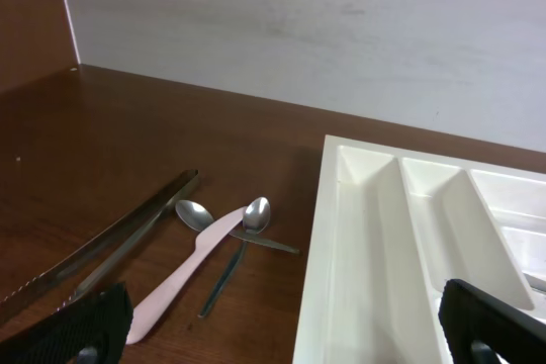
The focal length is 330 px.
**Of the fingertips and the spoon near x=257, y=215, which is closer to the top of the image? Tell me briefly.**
The spoon near x=257, y=215 is closer to the top edge than the fingertips.

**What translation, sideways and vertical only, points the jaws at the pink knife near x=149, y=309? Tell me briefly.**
Correction is 10.6 centimetres to the left and 12.5 centimetres down.

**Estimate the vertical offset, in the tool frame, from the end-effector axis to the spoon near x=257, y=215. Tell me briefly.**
Go 10.3 centimetres down.

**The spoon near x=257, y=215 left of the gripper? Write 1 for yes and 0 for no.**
1

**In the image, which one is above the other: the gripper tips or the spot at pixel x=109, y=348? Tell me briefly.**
In the image, the gripper tips are above the spot at pixel x=109, y=348.

